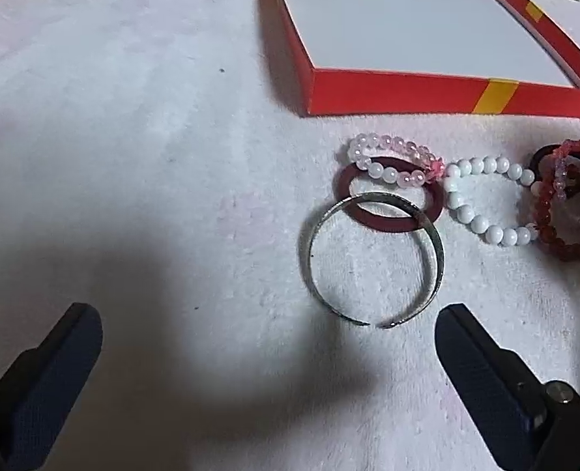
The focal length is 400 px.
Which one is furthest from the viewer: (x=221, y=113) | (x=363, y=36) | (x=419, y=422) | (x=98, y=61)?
(x=363, y=36)

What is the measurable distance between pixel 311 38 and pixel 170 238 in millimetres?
186

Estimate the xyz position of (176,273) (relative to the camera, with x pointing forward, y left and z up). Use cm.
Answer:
(17.3, 5.1, -1.8)

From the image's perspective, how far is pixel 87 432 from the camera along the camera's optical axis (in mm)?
136

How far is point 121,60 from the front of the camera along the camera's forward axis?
0.252 metres

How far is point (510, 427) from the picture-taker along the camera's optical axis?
0.227 ft

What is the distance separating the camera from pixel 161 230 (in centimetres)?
18.3

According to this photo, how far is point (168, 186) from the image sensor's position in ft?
0.645

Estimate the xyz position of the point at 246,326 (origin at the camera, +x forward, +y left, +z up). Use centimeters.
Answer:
(16.5, 1.8, -3.9)

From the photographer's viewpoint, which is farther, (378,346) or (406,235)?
(406,235)

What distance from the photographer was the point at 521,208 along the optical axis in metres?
0.202

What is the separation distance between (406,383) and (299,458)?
0.177 ft

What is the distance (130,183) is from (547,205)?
0.745 feet

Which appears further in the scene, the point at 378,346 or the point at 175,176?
the point at 175,176

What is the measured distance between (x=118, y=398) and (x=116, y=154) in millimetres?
132

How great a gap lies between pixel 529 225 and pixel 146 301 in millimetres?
197

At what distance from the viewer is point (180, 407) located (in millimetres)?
146

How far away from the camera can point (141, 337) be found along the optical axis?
0.518 feet

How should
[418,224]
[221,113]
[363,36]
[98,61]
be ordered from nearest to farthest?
[418,224], [221,113], [98,61], [363,36]

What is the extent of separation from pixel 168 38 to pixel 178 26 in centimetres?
2.0

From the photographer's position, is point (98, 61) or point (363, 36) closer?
point (98, 61)

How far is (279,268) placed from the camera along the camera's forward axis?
17.9 cm

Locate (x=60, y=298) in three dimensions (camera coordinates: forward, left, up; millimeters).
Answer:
(161, 105, -31)
